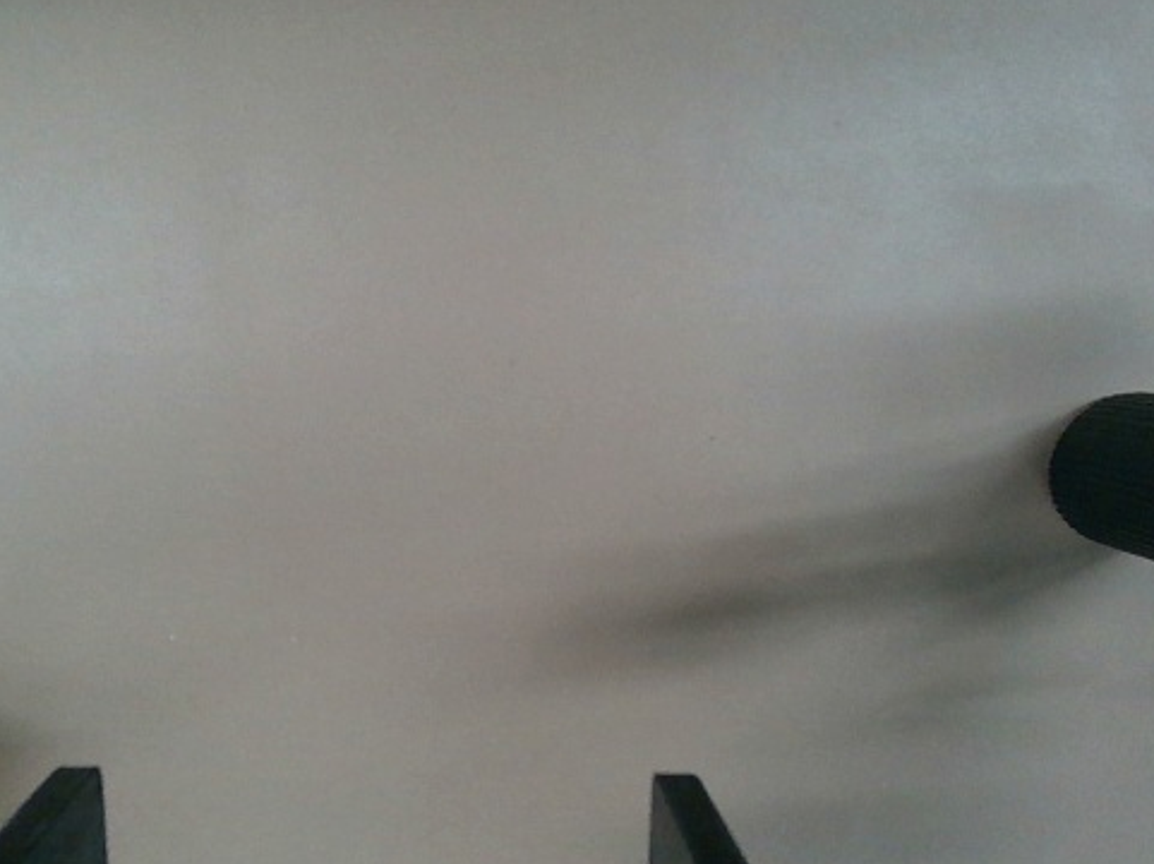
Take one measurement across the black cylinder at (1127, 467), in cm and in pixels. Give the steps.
True size ≈ 9.6 cm
Opposite edges: (1127, 394), (1127, 553)
Apparent size = 553 − 394 = 159 px
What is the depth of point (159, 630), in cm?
57.6
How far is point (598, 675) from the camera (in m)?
0.584
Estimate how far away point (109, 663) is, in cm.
57.9
